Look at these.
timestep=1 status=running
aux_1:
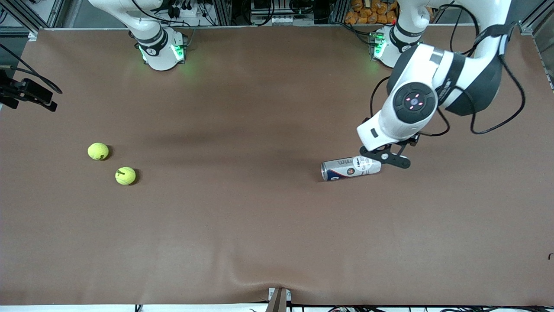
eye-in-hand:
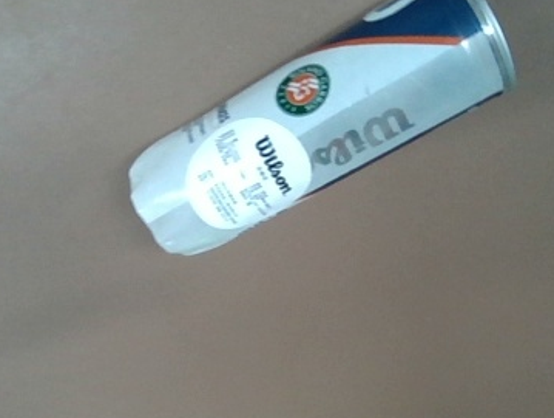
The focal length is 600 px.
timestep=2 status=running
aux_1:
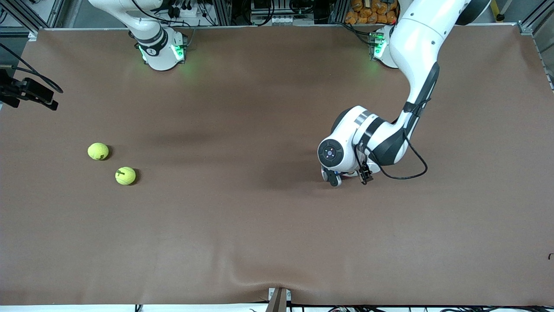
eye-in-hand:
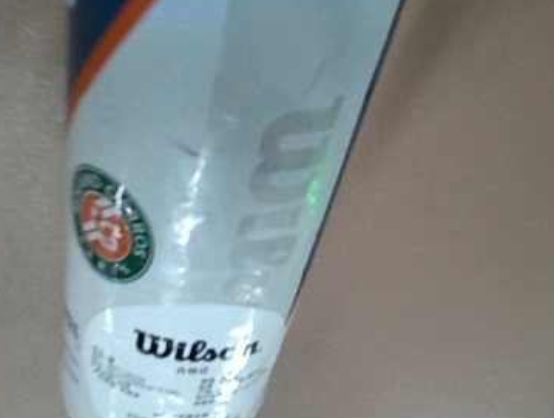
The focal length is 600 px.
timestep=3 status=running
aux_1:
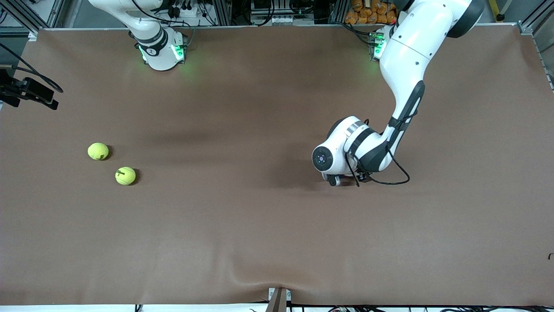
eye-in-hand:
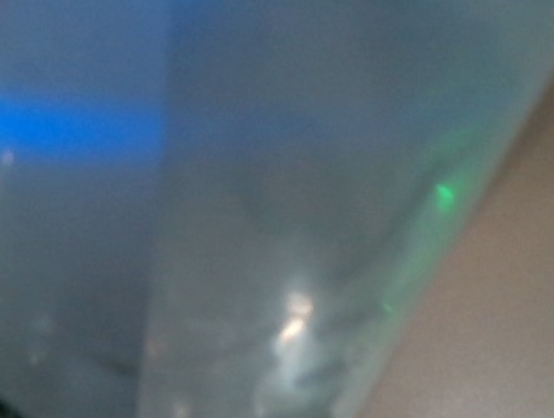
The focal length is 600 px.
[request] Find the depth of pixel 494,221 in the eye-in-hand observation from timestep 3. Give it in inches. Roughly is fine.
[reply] 6
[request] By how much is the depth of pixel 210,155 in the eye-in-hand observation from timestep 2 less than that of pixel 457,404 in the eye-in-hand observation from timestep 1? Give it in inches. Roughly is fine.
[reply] 14
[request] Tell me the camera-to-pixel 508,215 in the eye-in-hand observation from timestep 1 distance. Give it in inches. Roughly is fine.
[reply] 17
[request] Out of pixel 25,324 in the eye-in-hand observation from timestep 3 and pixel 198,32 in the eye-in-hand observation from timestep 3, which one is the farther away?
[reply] pixel 25,324 in the eye-in-hand observation from timestep 3
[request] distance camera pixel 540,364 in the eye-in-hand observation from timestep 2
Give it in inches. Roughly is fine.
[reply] 12
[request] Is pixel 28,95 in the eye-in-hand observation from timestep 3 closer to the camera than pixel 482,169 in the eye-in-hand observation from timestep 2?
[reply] yep
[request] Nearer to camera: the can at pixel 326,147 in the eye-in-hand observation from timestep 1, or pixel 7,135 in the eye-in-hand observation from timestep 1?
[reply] can at pixel 326,147 in the eye-in-hand observation from timestep 1
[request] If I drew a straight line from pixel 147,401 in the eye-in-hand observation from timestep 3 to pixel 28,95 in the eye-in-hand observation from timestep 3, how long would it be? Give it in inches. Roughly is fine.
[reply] 3
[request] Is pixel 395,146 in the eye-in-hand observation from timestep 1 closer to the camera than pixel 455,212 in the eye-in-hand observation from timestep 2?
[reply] nope
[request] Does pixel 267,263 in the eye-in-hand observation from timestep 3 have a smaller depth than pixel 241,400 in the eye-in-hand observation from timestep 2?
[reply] yep
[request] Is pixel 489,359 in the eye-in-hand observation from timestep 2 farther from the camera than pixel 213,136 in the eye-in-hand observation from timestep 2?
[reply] yep
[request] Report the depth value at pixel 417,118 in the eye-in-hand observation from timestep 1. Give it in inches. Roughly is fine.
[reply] 13
